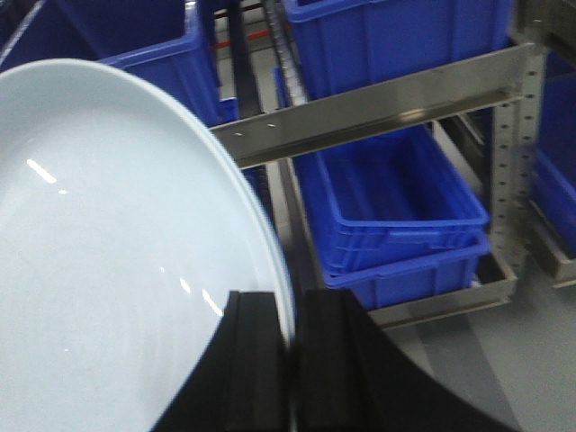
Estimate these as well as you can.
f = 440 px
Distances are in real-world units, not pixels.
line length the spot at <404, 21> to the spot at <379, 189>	64.8 cm
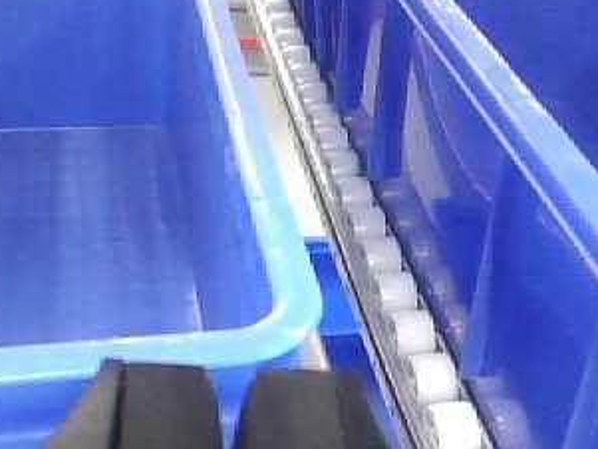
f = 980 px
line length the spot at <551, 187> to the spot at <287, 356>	14.1 cm
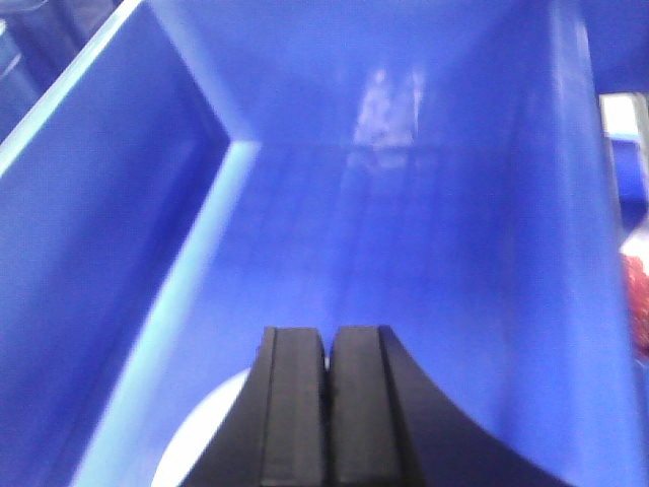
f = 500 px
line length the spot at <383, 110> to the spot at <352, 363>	38.7 cm
